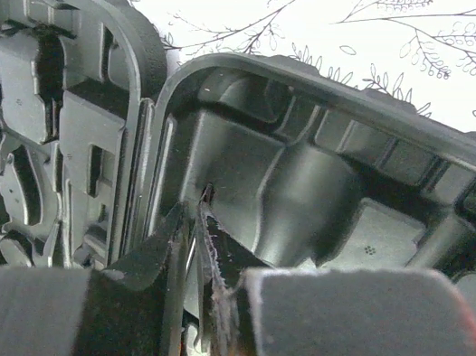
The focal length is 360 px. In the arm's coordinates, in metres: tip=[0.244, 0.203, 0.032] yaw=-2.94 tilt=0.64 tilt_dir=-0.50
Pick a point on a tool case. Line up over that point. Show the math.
Tool case: at (74, 146)
Spot straight below the gripper: (219, 181)
Gap right in the image ≈ -0.063 m
Gap up in the image ≈ 0.016 m
Image right, in the arm's axes = (cos(yaw), sin(yaw)) = (cos(-2.94), sin(-2.94)) = (-0.980, -0.200)
Image up, in the arm's axes = (-sin(yaw), cos(yaw)) = (0.200, -0.980)
Move = gap right * image right + gap up * image up = -0.063 * (-0.980, -0.200) + 0.016 * (0.200, -0.980) = (0.065, -0.003) m
Target = tip + move = (0.244, 0.203) + (0.065, -0.003) = (0.309, 0.200) m
Distance to move = sqrt(0.065^2 + (-0.003)^2) = 0.065 m
Lined up to begin with (within 0.02 m)? 0.065 >= 0.02, so no
